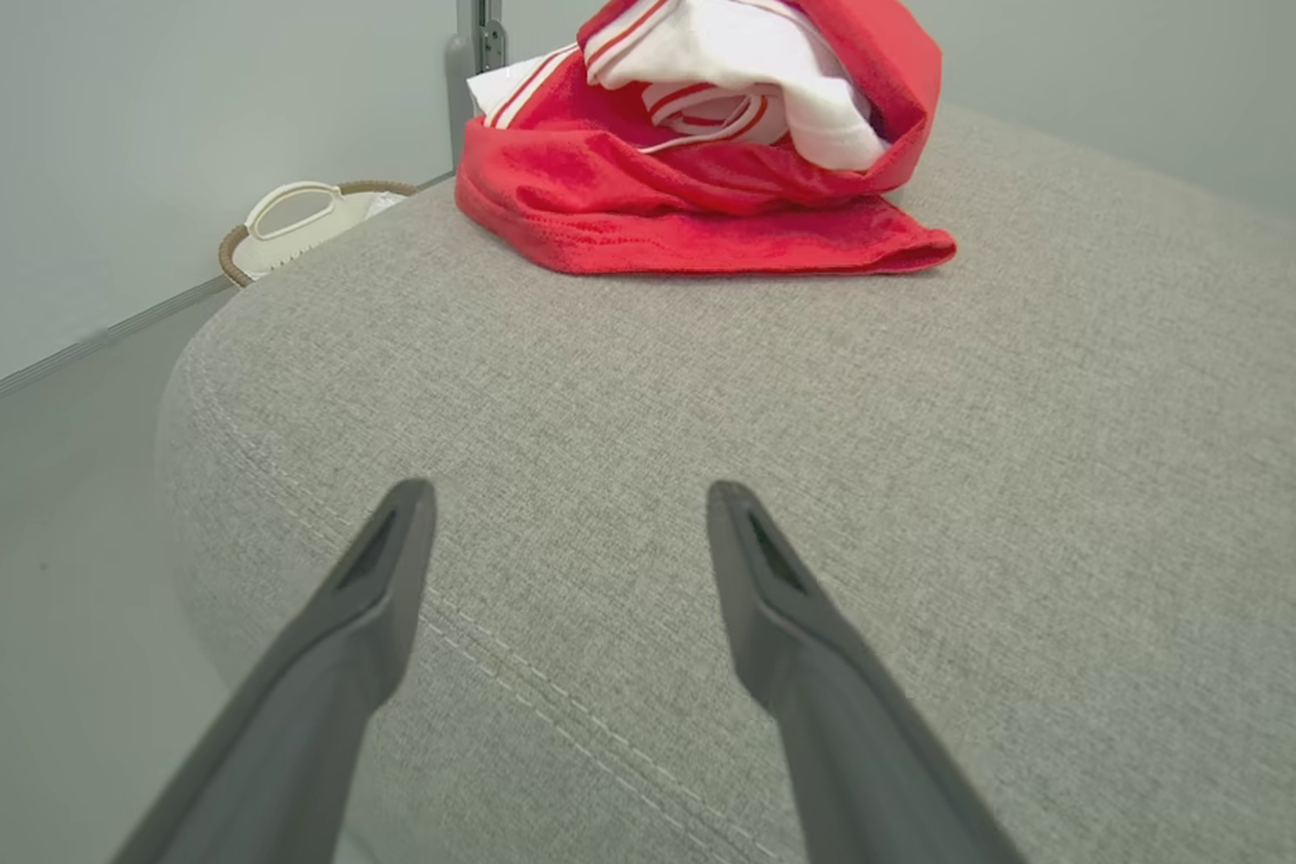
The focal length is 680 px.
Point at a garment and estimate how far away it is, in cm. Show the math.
Position in the image: (622, 187)
Opposite edges: (465, 131), (928, 131)
Span in pixels = 928 − 465 = 463 px
Real span ≈ 18.0 cm
Depth = focal length × real span / span in pixels = 680 × 18.0 / 463 = 26.4 cm
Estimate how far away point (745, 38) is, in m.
0.234
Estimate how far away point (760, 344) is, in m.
0.231
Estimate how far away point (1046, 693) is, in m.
0.159
